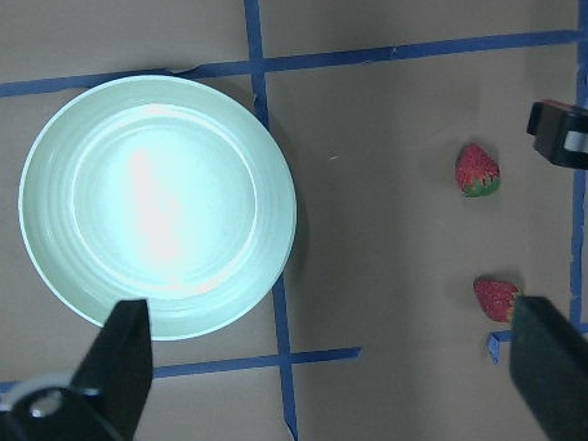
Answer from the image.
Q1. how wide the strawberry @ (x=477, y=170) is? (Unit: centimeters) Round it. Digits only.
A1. 4

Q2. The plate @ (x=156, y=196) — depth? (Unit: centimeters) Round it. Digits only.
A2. 45

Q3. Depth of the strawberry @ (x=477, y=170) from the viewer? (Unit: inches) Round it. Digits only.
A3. 17

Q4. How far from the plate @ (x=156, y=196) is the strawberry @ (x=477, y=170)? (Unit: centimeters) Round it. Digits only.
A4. 24

